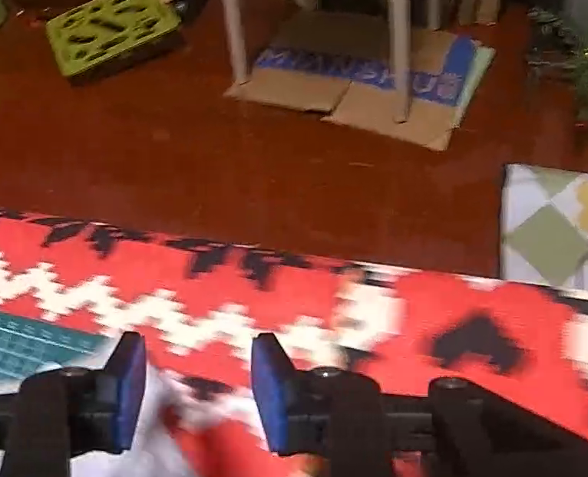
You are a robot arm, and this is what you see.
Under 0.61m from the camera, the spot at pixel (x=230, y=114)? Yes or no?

no

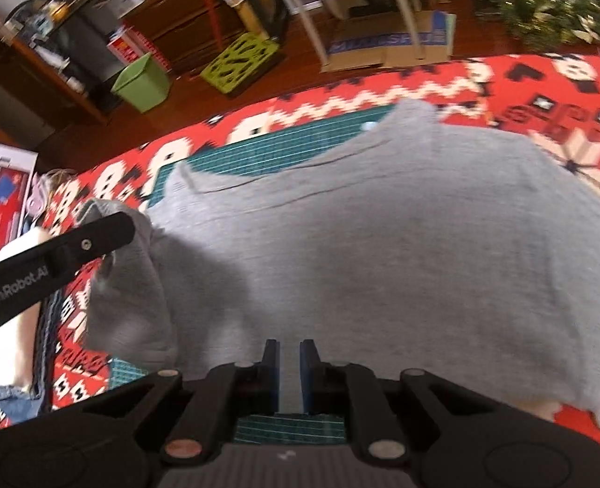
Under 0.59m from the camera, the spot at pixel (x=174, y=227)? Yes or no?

yes

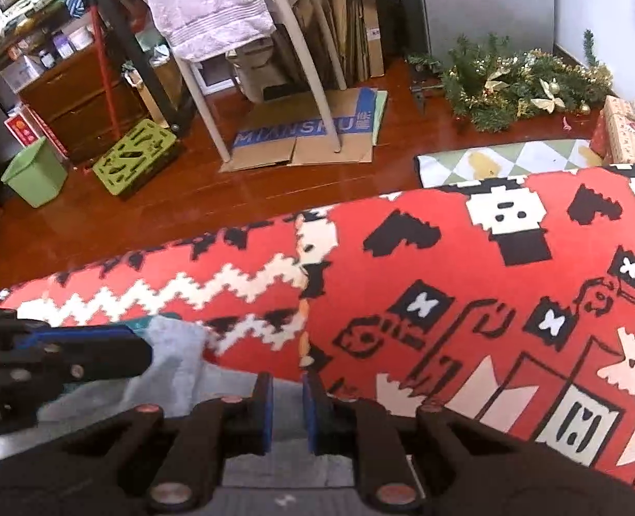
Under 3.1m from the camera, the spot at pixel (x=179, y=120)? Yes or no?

yes

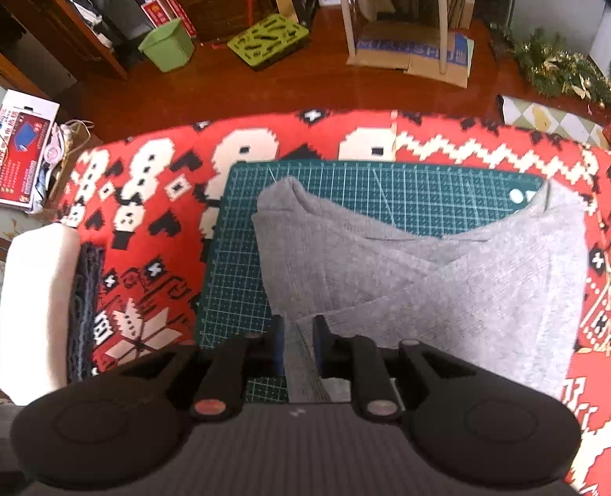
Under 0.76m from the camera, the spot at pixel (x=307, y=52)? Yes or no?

no

